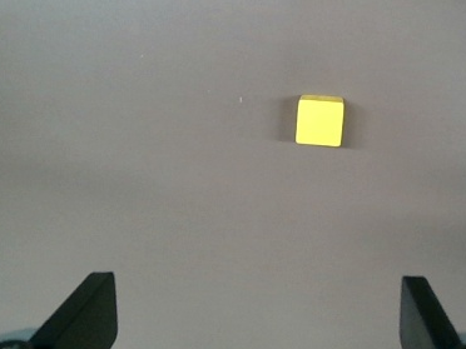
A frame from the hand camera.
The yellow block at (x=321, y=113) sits 53.5cm from the camera.
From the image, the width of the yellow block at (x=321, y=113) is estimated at 5.0cm.
